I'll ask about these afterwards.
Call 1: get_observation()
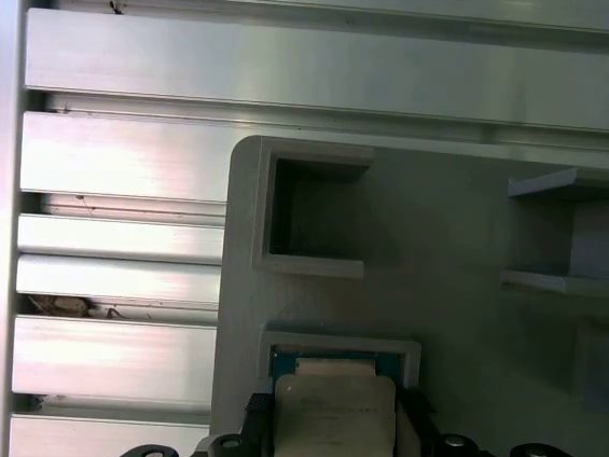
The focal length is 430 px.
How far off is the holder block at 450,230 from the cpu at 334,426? 8.4 centimetres
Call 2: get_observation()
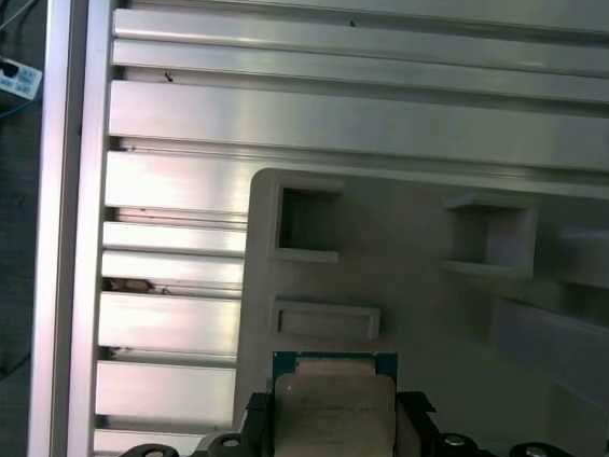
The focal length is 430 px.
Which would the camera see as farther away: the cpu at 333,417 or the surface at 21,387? the surface at 21,387
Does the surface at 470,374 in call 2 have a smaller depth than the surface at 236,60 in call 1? no
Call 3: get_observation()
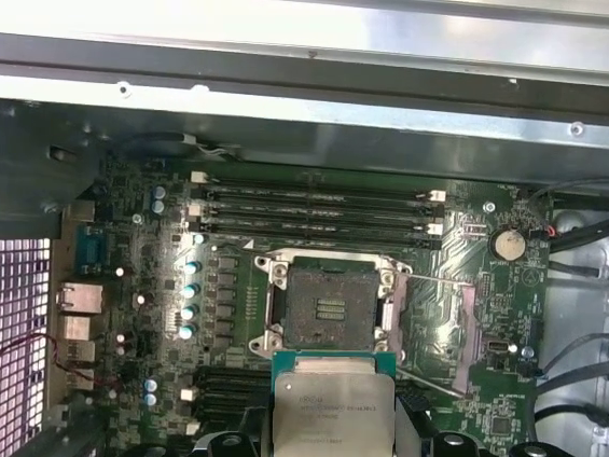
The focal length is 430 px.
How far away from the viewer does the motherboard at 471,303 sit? 28.1 centimetres
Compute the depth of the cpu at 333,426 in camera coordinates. 14.9 centimetres
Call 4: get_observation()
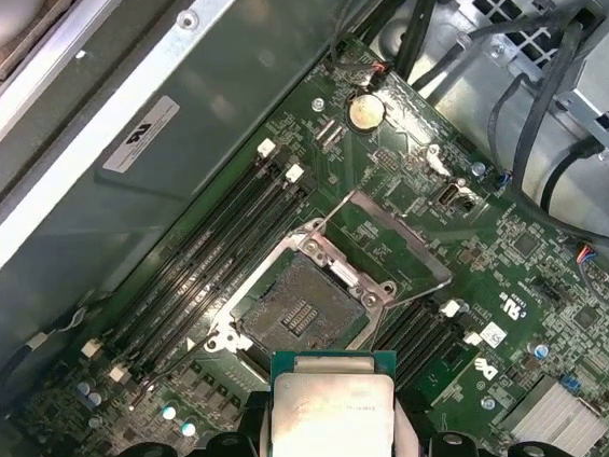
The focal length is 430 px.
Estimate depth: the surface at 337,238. 25.5 centimetres
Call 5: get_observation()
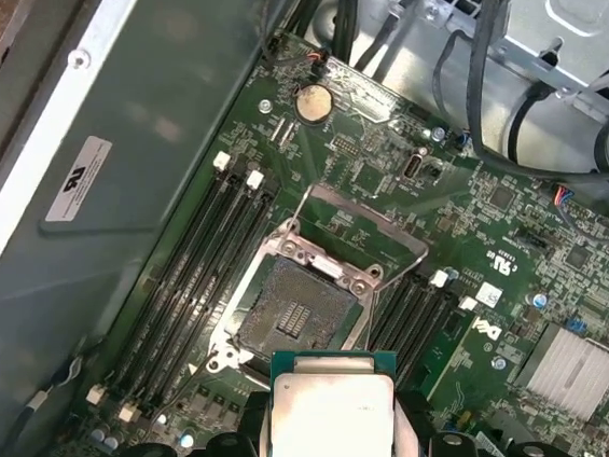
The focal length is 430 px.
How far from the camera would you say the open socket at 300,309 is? 24.9 centimetres
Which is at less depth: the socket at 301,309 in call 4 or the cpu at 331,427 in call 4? the cpu
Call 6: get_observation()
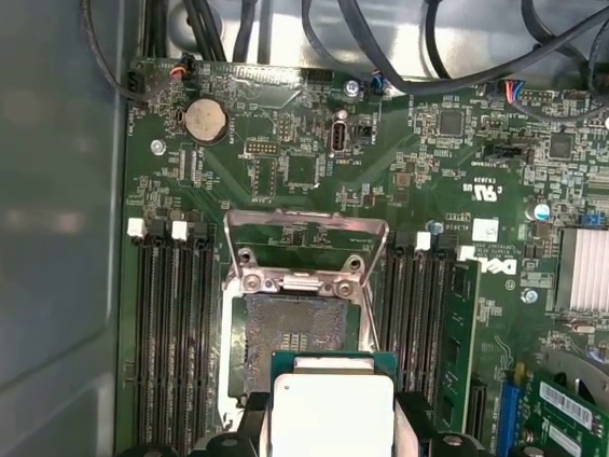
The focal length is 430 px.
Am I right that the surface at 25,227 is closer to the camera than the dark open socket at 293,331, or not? yes
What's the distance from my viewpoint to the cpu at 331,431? 14.9 centimetres
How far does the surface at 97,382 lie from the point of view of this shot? 20.6 centimetres
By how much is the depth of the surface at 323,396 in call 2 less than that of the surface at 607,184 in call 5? 11.8 centimetres
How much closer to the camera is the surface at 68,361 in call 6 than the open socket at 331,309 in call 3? 10.0 centimetres
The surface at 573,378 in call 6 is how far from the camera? 17.8 centimetres
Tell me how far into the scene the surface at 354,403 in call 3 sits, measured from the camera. 14.9 centimetres
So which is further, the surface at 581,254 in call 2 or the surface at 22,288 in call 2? the surface at 22,288 in call 2
